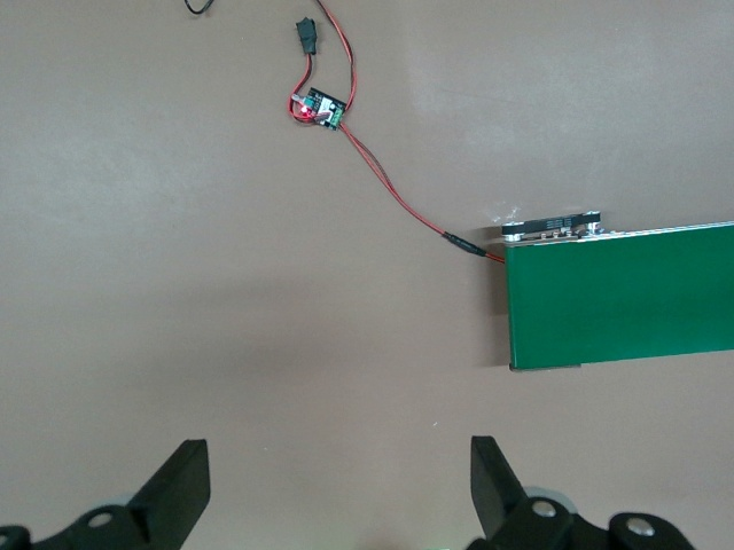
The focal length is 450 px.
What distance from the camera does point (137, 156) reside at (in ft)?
1.885

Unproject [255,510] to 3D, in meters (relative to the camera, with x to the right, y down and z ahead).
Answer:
(-0.175, 0.349, 0.668)

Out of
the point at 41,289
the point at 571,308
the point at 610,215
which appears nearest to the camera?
the point at 571,308

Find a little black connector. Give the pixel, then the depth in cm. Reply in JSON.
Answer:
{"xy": [305, 34], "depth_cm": 52.4}

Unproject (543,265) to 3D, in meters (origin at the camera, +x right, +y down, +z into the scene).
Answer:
(0.198, -0.017, 0.508)

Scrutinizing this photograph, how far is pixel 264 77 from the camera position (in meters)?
0.548

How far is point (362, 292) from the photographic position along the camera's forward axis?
1.952ft

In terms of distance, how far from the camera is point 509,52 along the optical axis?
52.8cm

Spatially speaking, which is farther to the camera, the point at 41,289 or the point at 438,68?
the point at 41,289

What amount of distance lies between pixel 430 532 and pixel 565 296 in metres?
0.412

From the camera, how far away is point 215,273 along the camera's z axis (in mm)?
600

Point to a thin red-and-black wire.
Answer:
(396, 195)

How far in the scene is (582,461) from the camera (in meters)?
0.626

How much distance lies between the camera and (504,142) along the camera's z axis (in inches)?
21.62

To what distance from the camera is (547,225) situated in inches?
20.10

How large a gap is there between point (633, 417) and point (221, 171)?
648mm

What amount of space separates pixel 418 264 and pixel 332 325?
143mm

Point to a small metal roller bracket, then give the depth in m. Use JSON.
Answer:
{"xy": [549, 225], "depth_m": 0.511}

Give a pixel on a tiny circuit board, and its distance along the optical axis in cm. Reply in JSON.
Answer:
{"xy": [318, 108], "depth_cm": 54.4}

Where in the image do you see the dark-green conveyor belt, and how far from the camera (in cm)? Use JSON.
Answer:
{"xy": [621, 298], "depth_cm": 50.6}

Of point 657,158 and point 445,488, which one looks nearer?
point 657,158

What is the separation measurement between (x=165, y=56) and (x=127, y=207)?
19.9cm
